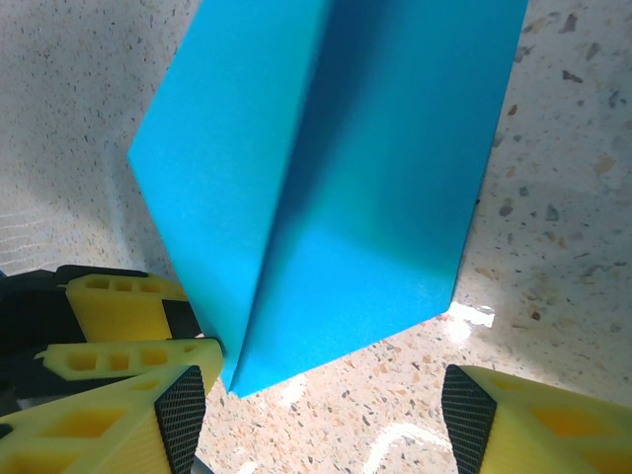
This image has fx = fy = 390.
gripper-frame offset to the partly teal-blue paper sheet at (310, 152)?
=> Left 4 millimeters, then up 44 millimeters, then forward 48 millimeters.
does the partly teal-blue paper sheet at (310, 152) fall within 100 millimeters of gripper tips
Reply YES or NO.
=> YES.
